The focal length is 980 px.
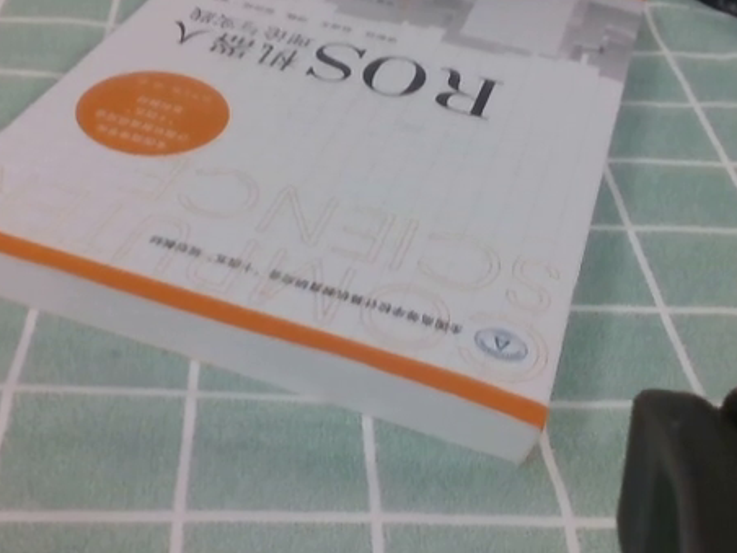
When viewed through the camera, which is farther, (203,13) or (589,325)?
(203,13)

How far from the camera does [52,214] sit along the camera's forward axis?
0.978 ft

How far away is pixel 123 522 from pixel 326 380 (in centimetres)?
6.6

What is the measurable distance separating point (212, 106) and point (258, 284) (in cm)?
9.4

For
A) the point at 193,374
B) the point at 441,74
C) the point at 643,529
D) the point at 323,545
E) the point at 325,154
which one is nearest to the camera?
the point at 643,529

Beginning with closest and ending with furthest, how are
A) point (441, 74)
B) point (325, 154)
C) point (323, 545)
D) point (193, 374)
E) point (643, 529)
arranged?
point (643, 529)
point (323, 545)
point (193, 374)
point (325, 154)
point (441, 74)

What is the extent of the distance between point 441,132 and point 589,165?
53 millimetres

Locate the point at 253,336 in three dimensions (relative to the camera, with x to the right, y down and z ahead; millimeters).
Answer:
(-32, 17, 274)

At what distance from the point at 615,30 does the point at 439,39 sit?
3.11 inches

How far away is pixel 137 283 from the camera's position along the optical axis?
0.281m

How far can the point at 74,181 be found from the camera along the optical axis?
31.0cm

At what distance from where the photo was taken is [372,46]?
1.287 ft

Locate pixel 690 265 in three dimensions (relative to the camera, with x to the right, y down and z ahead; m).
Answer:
(0.109, -0.004, 0.342)

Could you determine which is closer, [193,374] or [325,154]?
[193,374]

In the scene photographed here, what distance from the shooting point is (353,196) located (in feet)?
1.049

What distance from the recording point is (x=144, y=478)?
10.01 inches

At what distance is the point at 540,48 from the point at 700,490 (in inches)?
13.26

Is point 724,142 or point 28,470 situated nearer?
point 28,470

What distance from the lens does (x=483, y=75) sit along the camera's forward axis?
384 millimetres

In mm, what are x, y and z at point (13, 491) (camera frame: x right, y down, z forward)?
(-89, 54, 248)

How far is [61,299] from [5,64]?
0.486ft

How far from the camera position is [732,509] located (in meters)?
0.085

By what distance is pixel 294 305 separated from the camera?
0.919ft
